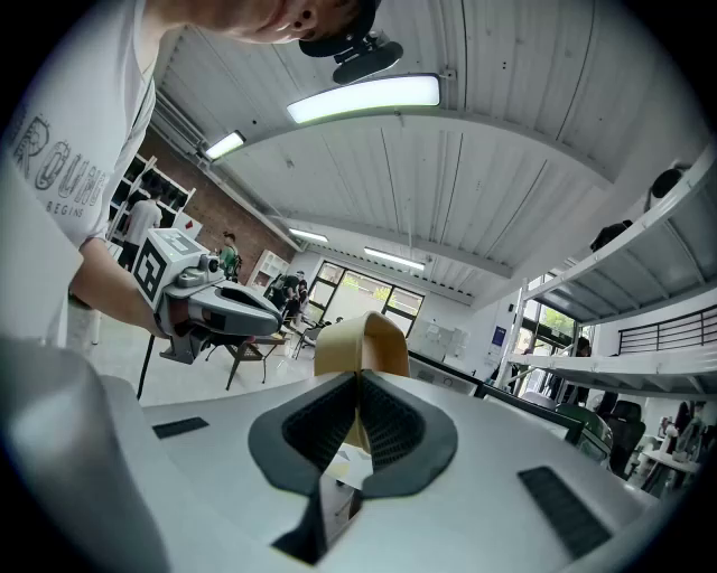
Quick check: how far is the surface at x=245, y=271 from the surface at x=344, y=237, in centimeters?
289.8 centimeters.
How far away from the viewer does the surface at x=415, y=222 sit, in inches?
94.4 inches.
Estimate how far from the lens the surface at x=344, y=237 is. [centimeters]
394.2 centimeters.
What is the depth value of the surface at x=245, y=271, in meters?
4.183 meters.
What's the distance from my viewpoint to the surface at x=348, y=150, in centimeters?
166.6 centimeters.
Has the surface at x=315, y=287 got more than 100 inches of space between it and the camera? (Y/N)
Y.
